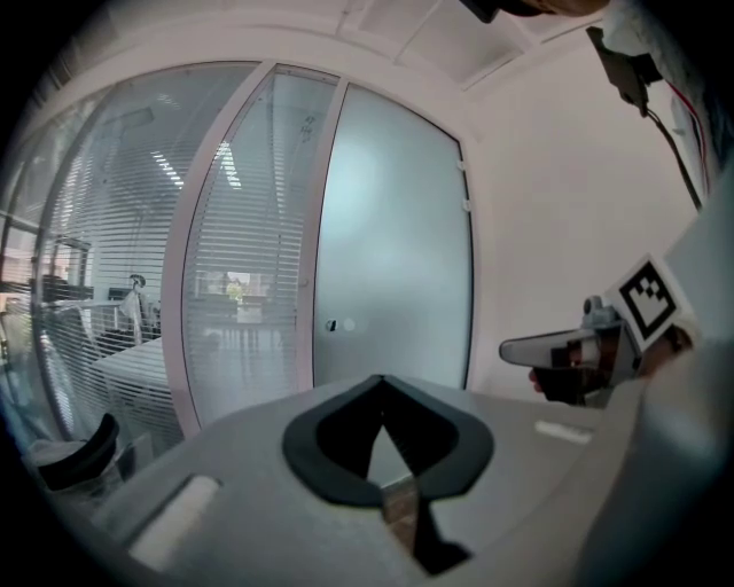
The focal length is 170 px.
The real-world distance between point column 451, row 369 and point column 333, row 166 is approximately 1081 millimeters.
The real-world distance between point column 507, row 211 and point column 467, row 190 is approximately 317 millimeters.
The real-world distance between point column 282, row 287 and point column 400, row 315 is approximately 446 millimeters.
In this image, the depth of point column 467, row 190 is roughly 911 millimeters.
Point column 282, row 287 appears at a camera distance of 491 millimeters.
The distance between the lens and point column 400, row 315 is 682 millimeters.
